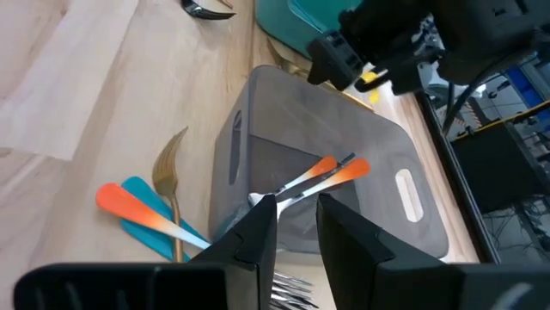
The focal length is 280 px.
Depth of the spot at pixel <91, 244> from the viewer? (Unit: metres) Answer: 0.175 m.
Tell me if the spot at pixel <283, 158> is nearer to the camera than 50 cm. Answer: Yes.
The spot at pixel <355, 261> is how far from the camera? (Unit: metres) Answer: 0.072 m.
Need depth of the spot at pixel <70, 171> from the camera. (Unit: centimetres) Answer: 18.8 cm.
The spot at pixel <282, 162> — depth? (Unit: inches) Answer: 11.7 in.
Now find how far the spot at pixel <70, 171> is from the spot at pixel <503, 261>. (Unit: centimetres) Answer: 298.9 cm.
